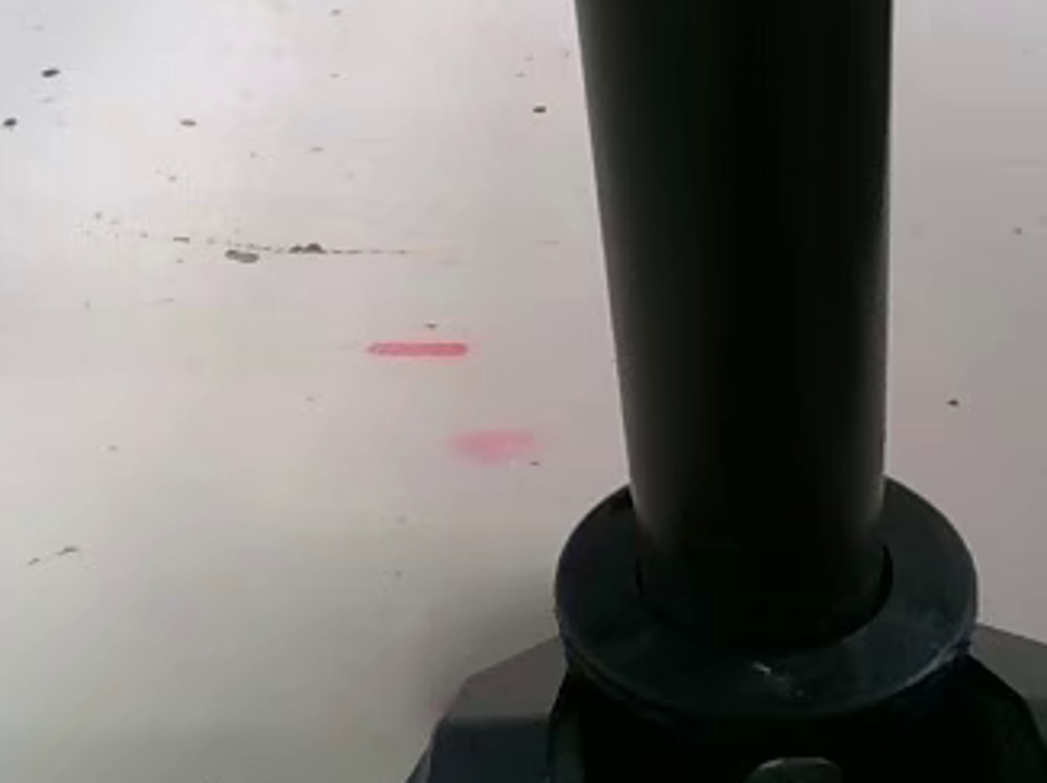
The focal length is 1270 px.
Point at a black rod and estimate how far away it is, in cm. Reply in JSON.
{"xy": [775, 335], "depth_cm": 6.7}
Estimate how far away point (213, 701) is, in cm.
10.6
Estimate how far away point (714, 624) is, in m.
0.08
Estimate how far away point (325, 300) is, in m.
0.15
